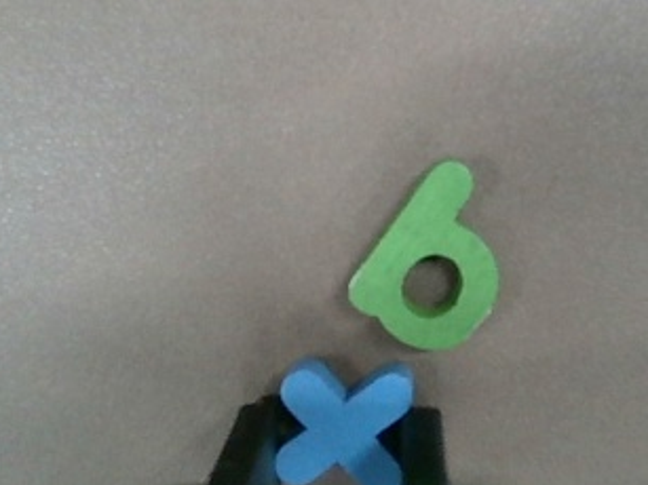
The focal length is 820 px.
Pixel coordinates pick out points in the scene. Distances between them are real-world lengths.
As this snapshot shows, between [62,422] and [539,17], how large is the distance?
0.393 ft

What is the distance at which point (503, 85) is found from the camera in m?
0.148

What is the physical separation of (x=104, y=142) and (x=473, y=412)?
8.7cm

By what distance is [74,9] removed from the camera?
0.506 feet

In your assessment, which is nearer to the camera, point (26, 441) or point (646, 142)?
point (646, 142)

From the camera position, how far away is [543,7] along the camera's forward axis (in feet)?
0.477

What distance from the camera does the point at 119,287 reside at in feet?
0.529

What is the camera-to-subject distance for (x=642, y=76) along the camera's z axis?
5.72 inches

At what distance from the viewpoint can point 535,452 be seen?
6.19 inches

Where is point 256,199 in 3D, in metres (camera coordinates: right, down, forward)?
(-0.012, -0.008, 0.156)

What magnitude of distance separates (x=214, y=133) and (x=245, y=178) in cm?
1.0

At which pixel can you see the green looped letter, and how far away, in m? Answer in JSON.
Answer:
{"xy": [431, 262], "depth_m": 0.153}

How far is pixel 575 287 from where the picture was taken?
5.98 inches

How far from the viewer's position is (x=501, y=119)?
149 millimetres

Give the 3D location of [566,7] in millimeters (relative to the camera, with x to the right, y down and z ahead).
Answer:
(45, -43, 145)
